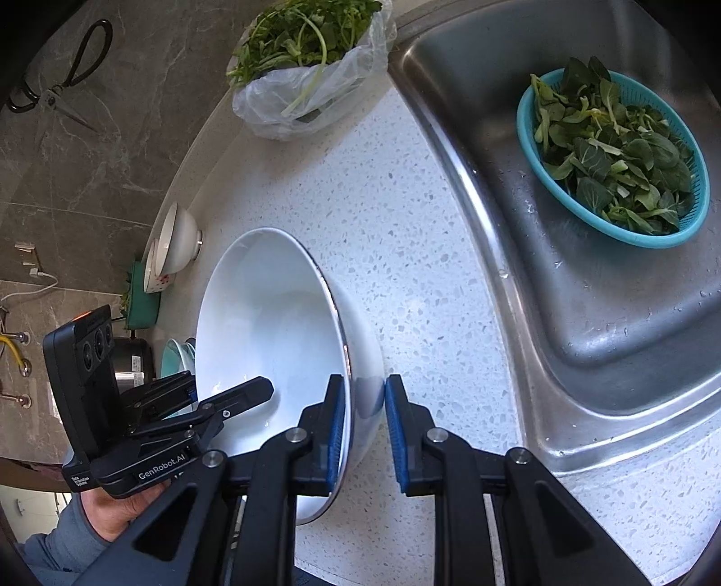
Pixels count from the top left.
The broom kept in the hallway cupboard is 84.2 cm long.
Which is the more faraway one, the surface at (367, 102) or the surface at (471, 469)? The surface at (367, 102)
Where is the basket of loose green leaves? It is in the metal sink.
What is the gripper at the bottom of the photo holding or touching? Its jaws are around the rim of a large white bowl.
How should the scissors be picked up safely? Take them by the black handles and keep the blades closed and pointed away from people.
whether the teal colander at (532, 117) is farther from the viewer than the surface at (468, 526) Yes
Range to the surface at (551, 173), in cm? 22.7cm
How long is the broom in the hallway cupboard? The broom is 84.2 cm long.
